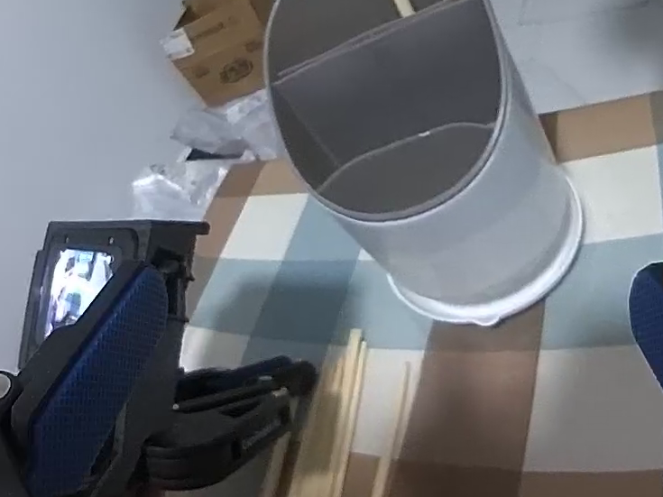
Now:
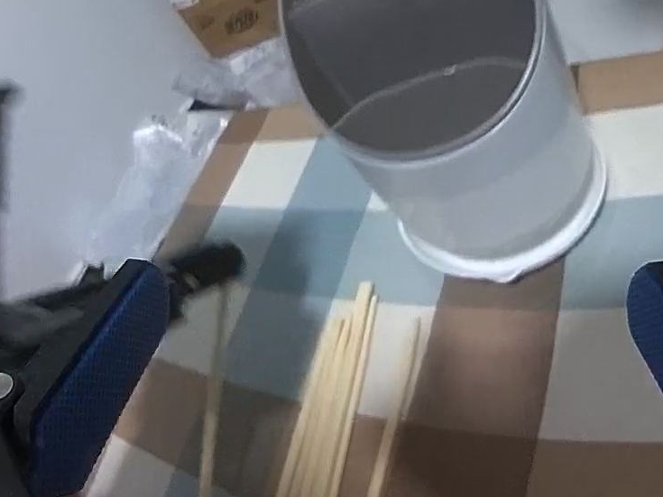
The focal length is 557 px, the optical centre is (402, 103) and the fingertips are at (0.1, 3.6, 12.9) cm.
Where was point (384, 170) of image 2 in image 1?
[369, 227]
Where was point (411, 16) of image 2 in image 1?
[389, 83]
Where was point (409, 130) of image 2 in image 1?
[388, 193]
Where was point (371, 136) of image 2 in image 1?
[352, 200]
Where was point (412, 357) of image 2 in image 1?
[403, 398]
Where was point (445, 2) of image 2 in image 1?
[418, 69]
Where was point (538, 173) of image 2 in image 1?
[516, 223]
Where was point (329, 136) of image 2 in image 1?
[316, 197]
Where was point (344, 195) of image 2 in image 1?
[334, 249]
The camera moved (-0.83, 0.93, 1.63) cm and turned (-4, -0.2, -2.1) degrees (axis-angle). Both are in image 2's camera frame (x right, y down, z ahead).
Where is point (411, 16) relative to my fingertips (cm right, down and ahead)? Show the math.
In image 1: (389, 83)
Lens distortion: small
With the camera's turn undone = (389, 83) rotated by (4, 0.2, 2.1) degrees = (392, 43)
Parallax in y = 43 - 16 = 27 px
Pixels from centre = 43 - 103 = -60 px
Depth = (focal length · move down - pixels from centre · move ahead) / parallax = (557 · 0.93 - (-60) · 1.63) / 27 = (518.01 - (-97.8)) / 27 = 615.81 / 27 = 22.8 cm
Right of the camera = (x - centre x) · depth / focal length = (411 - 402) · 22.8 / 557 = 0.4 cm
Down from the camera = (y - centre y) · depth / focal length = (16 - 103) · 22.8 / 557 = -3.6 cm
From the fingertips = (right, down, depth) - fingertips = (0.4, -3.6, 22.8) - (0.1, 3.6, 12.9) = (0.3, -7.2, 9.9) cm
If I closed now, would that point be between the fingertips? no
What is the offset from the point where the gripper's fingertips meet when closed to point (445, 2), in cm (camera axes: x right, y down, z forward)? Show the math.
In image 1: (418, 69)
Lens distortion: small
With the camera's turn undone = (418, 69) rotated by (4, 0.2, 2.1) degrees = (422, 30)
Parallax in y = 30 - 2 = 28 px
Pixels from centre = 30 - 103 = -73 px
Depth = (focal length · move down - pixels from centre · move ahead) / parallax = (557 · 0.93 - (-73) · 1.63) / 28 = (518.01 - (-118.99)) / 28 = 637 / 28 = 22.8 cm
Right of the camera = (x - centre x) · depth / focal length = (445 - 402) · 22.8 / 557 = 1.8 cm
Down from the camera = (y - centre y) · depth / focal length = (2 - 103) · 22.8 / 557 = -4.1 cm
From the fingertips = (right, down, depth) - fingertips = (1.8, -4.1, 22.8) - (0.1, 3.6, 12.9) = (1.7, -7.7, 9.9) cm
If I closed now, would that point be between the fingertips? no
